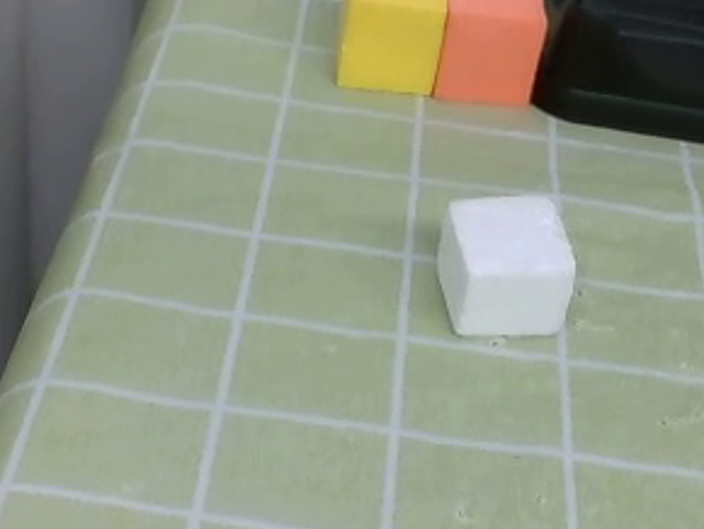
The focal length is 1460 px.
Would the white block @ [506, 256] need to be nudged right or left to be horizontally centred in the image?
left
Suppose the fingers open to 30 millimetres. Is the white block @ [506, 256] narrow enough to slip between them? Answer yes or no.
no
